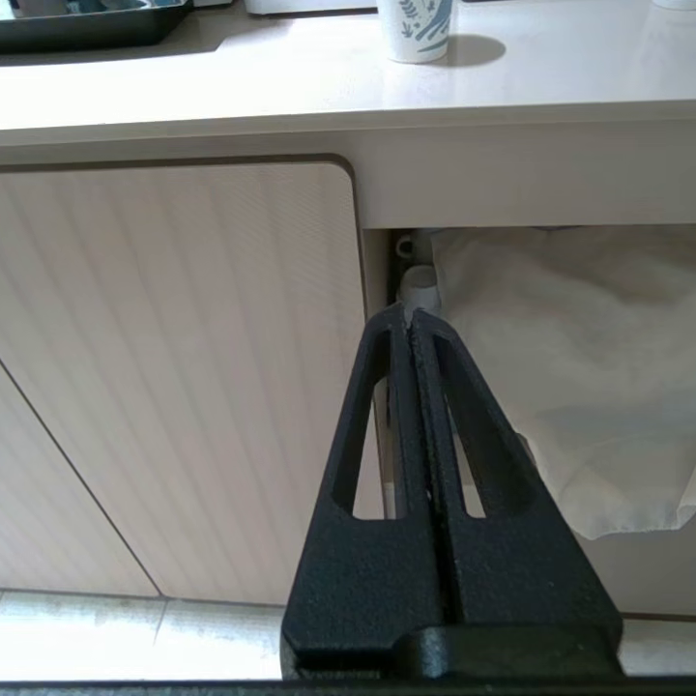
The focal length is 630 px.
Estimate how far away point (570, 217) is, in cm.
51.4
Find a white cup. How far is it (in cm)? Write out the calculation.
Pixel: (406, 32)
Endpoints: (383, 31), (449, 31)
Size in the image = 449 - 383 = 66 px
Real size ≈ 5.3 cm
Depth = focal length * real size / size in the image = 630 * 5.3 / 66 = 50.6 cm
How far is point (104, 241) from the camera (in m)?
0.556
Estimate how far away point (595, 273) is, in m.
0.772
